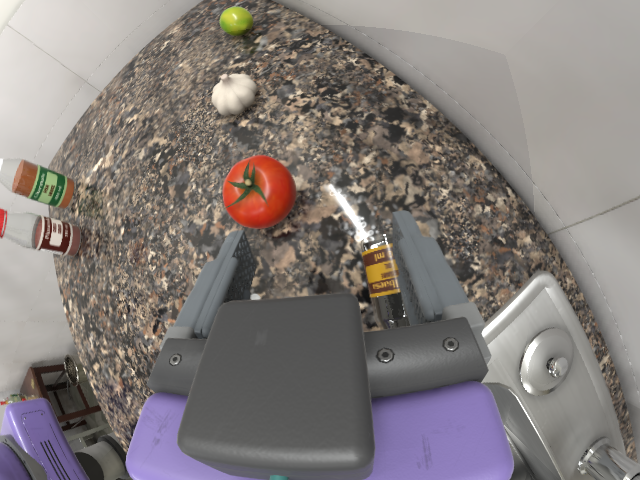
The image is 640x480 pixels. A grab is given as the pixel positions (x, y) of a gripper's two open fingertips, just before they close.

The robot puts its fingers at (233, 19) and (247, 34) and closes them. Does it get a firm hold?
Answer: Yes

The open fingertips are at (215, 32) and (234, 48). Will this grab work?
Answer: No

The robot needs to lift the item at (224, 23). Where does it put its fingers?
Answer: [[218, 29], [259, 24]]

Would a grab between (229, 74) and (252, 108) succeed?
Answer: Yes

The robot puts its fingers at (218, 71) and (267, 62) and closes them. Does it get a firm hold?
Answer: No

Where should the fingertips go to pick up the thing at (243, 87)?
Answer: [[219, 80], [250, 110]]

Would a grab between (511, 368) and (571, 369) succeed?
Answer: Yes

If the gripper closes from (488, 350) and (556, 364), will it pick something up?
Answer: No

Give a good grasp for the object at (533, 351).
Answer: [[514, 355], [572, 367]]

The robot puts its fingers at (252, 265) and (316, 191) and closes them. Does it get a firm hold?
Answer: No

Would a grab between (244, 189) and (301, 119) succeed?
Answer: No

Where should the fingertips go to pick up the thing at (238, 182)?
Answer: [[233, 232], [291, 158]]

